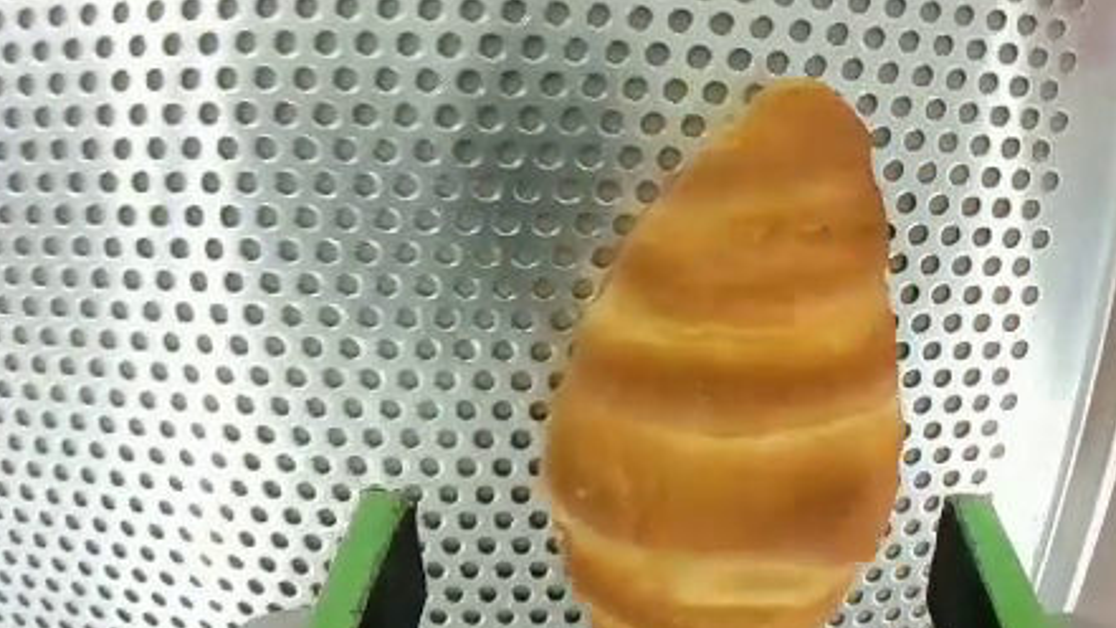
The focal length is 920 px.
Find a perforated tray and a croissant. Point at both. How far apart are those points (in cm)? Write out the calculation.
Perforated tray: at (294, 49), depth ≈ 16.7 cm
Croissant: at (727, 426), depth ≈ 15.5 cm
Difference in the image plane ≈ 10.9 cm
Depth difference = 16.7 − 15.5 = 1.2 cm
Total distance = √(difference in the image plane² + depth difference²) = √(10.9² + 1.2²) = 11.0 cm
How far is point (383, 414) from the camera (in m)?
0.190
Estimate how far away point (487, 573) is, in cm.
20.5
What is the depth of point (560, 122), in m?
0.179
